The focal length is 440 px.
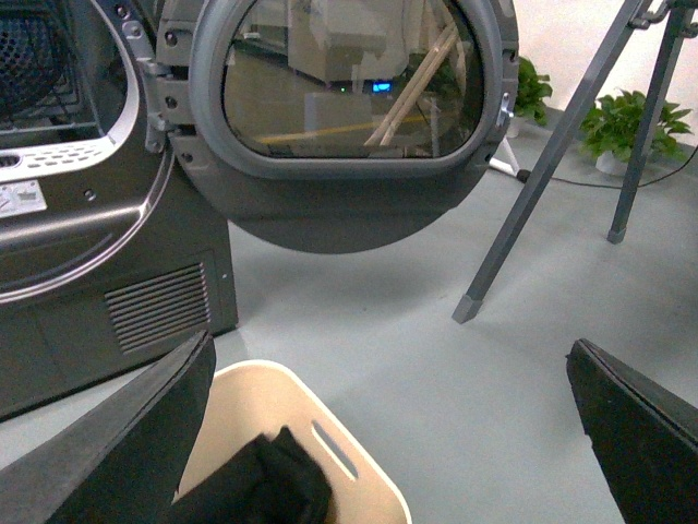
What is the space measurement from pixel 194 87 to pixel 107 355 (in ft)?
1.599

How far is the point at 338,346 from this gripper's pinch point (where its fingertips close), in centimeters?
81.3

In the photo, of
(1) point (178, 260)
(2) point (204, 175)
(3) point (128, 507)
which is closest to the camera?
(3) point (128, 507)

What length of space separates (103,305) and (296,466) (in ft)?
1.395

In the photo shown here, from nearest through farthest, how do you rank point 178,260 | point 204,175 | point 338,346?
point 204,175, point 178,260, point 338,346

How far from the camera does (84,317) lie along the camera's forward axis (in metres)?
0.682

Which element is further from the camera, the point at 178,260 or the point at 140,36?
the point at 178,260

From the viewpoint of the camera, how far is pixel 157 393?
75 millimetres

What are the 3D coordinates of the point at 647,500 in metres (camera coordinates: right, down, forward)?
(0.053, 0.041, 0.076)

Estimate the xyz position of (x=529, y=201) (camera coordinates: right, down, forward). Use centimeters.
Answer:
(35.3, -13.0, 84.6)

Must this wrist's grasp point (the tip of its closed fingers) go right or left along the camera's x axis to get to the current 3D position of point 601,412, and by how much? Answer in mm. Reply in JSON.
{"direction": "right", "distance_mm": 41}

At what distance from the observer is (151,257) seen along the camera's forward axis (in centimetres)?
69.2

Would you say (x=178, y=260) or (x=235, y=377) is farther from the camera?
(x=178, y=260)

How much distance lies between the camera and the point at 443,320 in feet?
3.316

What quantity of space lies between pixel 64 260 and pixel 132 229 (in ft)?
0.326

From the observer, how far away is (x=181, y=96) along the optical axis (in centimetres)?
50.1

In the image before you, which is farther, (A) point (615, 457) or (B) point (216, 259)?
(B) point (216, 259)

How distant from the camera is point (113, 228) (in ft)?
2.072

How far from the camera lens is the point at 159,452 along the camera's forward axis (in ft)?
0.251

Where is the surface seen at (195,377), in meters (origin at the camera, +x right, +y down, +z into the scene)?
(-0.031, 0.022, 0.088)

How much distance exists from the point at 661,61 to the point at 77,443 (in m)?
1.314

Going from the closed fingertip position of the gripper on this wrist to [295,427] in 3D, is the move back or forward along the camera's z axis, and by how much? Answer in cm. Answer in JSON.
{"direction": "forward", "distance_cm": 39.4}

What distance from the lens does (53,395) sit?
2.343ft

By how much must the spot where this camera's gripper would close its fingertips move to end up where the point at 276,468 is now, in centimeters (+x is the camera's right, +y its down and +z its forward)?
(-9.0, 20.5, 38.0)

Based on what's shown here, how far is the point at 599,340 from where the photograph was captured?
3.215 feet

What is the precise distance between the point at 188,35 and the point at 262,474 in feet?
1.599

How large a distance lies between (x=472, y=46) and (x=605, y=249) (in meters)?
1.027
